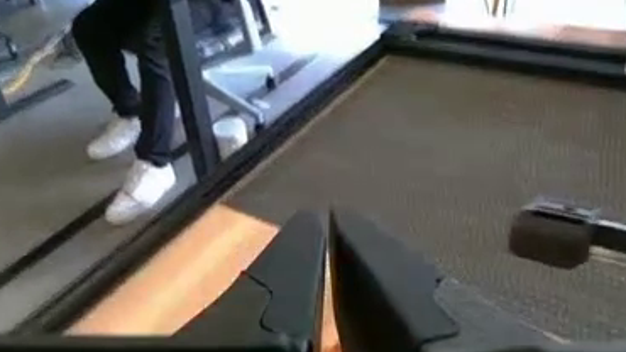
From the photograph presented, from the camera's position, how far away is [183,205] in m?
0.490

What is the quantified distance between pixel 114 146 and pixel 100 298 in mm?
1789

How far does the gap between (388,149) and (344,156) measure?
0.149 ft

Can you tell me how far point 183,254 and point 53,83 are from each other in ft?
8.461

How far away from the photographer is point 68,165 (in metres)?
2.055

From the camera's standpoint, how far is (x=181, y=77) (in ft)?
4.920

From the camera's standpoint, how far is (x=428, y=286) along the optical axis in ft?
0.239

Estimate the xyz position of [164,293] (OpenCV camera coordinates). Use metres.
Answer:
(-0.116, 0.091, 0.425)

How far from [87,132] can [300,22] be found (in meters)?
1.452

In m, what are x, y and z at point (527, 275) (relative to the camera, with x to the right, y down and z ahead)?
(0.154, 0.071, 0.412)

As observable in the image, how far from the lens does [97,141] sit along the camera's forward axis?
2.100 m

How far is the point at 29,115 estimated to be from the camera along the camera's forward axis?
244.1 cm

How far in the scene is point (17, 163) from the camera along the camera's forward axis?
2.103 meters

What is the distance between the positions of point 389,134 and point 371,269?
514 millimetres

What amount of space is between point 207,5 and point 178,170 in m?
0.577

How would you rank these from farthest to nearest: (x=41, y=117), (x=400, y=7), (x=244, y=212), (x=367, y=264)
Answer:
(x=400, y=7), (x=41, y=117), (x=244, y=212), (x=367, y=264)

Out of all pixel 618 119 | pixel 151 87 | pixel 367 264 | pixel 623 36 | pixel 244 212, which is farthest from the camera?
pixel 151 87

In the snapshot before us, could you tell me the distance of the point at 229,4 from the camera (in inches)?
74.76

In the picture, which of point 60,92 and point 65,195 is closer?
point 65,195

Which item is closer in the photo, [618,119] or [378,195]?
[378,195]

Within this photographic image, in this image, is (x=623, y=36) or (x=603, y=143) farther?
(x=623, y=36)

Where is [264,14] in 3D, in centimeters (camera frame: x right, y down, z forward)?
(-18.8, -62.0, 205.7)

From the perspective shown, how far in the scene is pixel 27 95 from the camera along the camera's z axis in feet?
8.375
